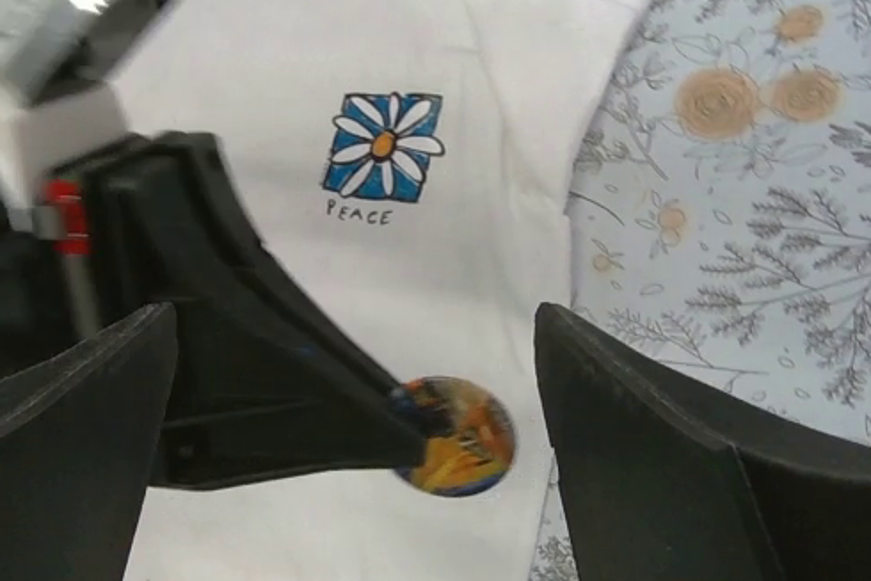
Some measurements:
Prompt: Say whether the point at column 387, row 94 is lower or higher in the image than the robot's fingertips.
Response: higher

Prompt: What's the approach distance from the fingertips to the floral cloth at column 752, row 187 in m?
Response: 0.162

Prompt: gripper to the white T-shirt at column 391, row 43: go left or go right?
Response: right

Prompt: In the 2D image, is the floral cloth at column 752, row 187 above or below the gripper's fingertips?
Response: above

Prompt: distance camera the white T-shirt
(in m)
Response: 0.464

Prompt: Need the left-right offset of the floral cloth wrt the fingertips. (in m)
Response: right by 0.200

